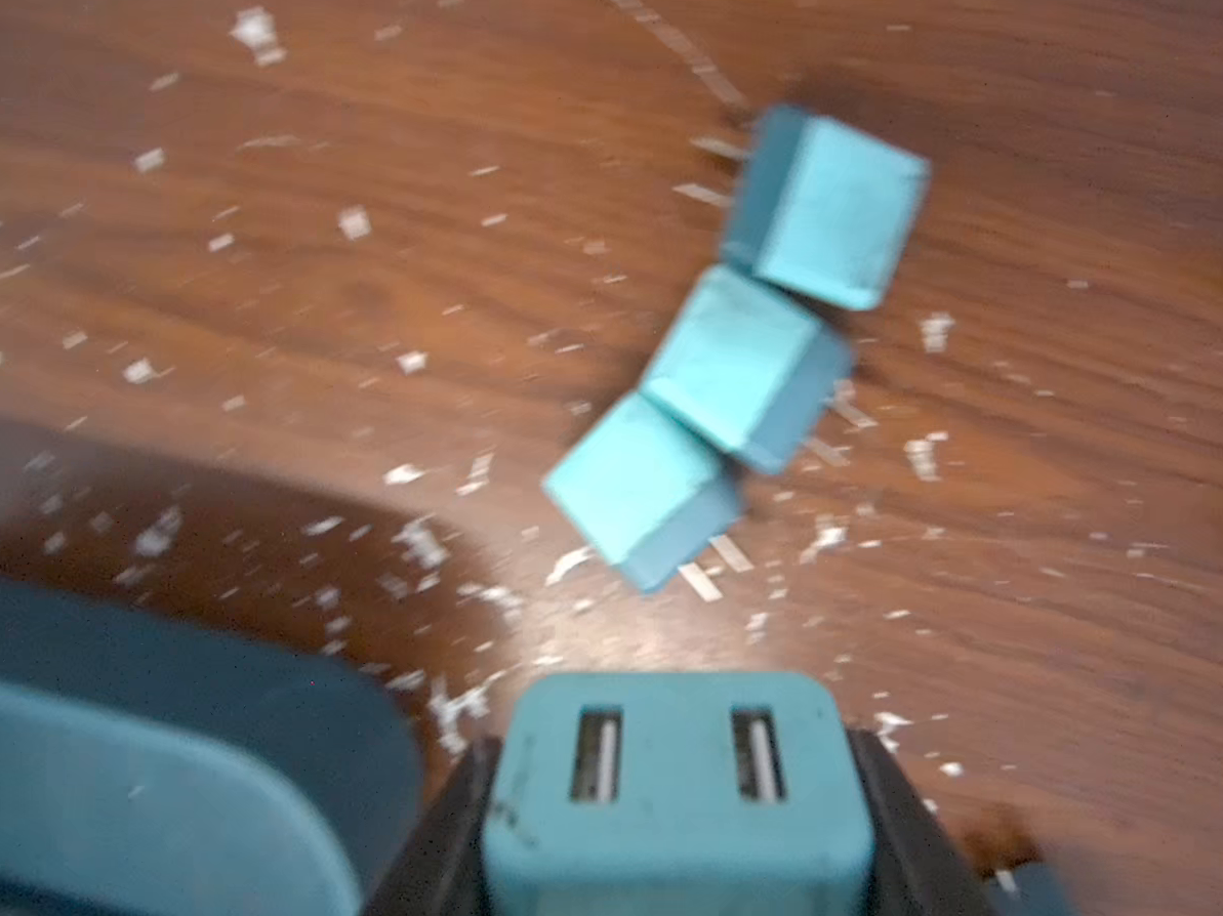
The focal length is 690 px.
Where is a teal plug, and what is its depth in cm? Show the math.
Position in the image: (678, 830)
Endpoints: (483, 836), (873, 836)
Size in the image = 873 − 483 = 390 px
Real size ≈ 3.9 cm
Depth = focal length × real size ÷ size in the image = 690 × 3.9 ÷ 390 = 6.9 cm
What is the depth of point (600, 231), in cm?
21.4
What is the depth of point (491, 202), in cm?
21.6
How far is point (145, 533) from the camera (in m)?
0.243
